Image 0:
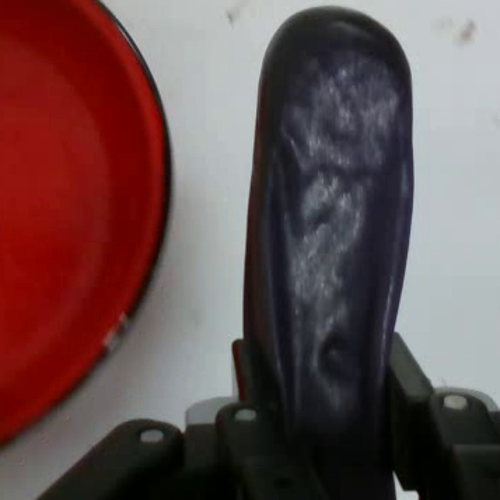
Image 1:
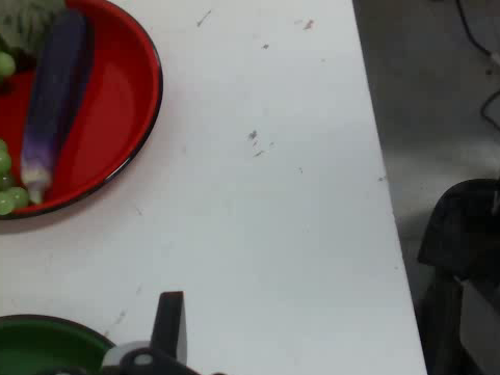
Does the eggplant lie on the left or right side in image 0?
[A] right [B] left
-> A
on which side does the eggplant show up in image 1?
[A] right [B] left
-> B
